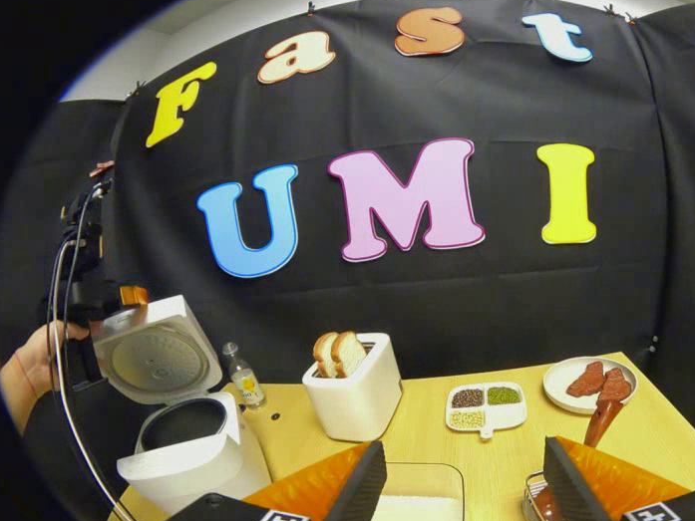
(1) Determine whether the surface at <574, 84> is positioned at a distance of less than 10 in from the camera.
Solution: no
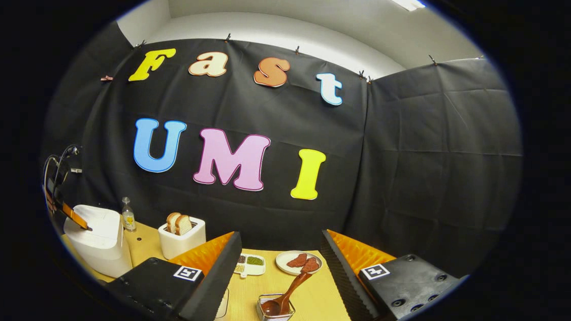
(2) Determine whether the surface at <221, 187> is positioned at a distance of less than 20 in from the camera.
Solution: no
